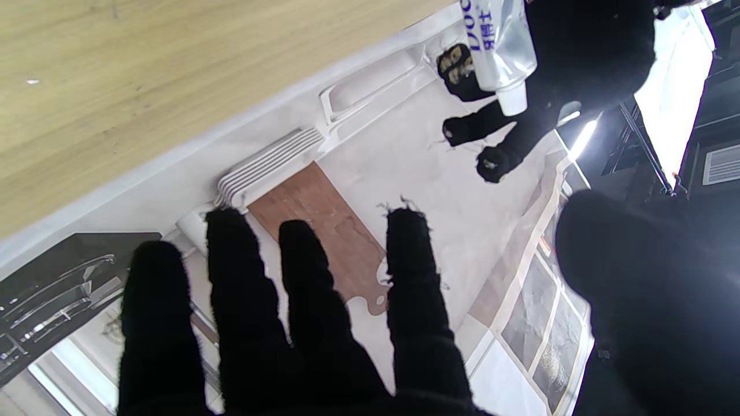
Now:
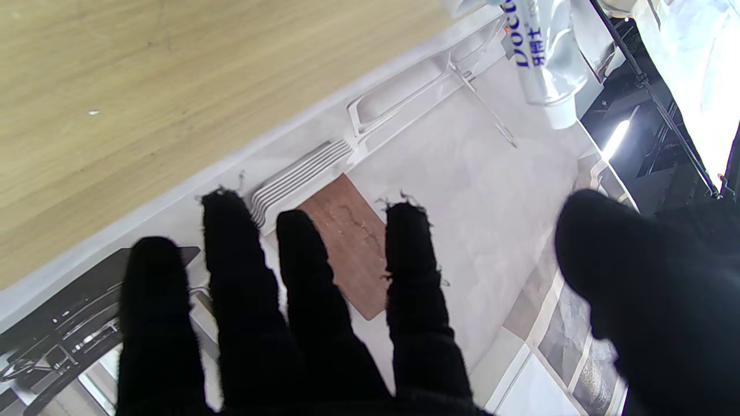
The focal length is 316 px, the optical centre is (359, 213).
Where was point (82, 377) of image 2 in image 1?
[32, 366]
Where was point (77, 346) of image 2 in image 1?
[27, 335]
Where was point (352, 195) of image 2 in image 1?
[322, 183]
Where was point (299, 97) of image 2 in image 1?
[268, 81]
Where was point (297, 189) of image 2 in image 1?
[266, 176]
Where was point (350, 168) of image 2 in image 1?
[321, 156]
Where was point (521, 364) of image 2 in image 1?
[485, 350]
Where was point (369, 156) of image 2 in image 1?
[340, 145]
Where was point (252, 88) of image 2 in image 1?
[214, 67]
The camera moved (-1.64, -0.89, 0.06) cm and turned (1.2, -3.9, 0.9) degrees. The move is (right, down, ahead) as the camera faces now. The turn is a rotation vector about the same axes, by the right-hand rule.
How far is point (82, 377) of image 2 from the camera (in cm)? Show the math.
Same point in image 1: (32, 366)
Lens distortion: too large to triangulate
Estimated depth ≈ 41.8 cm
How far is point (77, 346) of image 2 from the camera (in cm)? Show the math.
Same point in image 1: (27, 335)
Lens distortion: too large to triangulate
Estimated depth ≈ 42.0 cm
